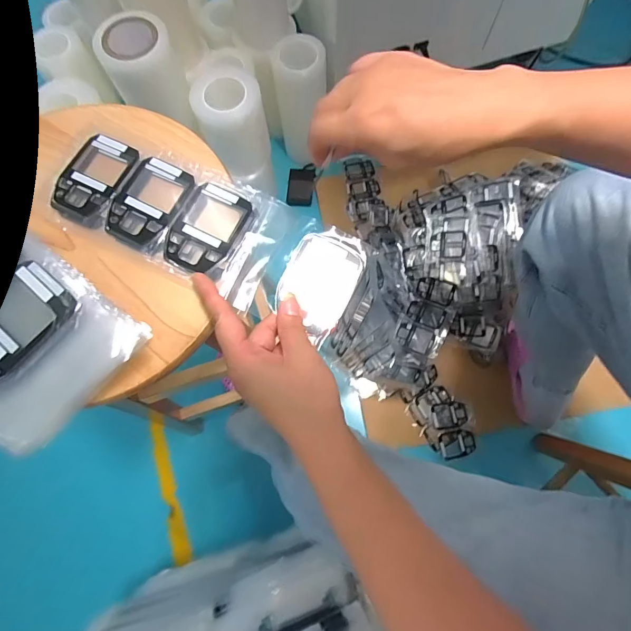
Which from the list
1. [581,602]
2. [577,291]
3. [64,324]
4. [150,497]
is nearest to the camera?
[64,324]

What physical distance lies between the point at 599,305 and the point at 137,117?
57.7 centimetres

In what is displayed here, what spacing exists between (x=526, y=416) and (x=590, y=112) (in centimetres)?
71.7

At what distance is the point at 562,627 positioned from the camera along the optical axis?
290 millimetres

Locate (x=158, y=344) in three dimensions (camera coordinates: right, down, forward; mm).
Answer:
(-127, 23, 302)

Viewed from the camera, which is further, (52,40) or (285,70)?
(52,40)

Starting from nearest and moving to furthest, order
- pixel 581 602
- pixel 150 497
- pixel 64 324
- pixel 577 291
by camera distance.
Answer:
1. pixel 64 324
2. pixel 581 602
3. pixel 577 291
4. pixel 150 497

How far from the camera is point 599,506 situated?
0.349 metres

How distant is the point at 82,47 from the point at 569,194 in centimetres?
106.2

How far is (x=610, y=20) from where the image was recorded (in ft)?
3.822

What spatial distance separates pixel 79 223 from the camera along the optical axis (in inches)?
13.01

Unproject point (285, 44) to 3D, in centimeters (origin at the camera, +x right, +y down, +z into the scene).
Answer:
(-6.3, -56.0, 77.5)

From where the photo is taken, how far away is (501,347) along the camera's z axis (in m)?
0.839

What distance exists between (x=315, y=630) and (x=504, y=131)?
0.464 metres

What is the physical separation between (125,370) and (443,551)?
26.2 cm

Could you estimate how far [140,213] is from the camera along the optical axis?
0.327 meters

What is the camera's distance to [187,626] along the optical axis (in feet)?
1.352

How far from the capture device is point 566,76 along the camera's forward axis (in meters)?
0.260

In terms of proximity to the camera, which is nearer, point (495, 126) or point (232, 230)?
point (495, 126)

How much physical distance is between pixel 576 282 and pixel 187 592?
65.9 cm

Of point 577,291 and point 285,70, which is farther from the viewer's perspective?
point 285,70

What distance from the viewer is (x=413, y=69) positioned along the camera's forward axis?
253mm

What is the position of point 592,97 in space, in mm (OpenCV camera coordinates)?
(188, -148, 254)
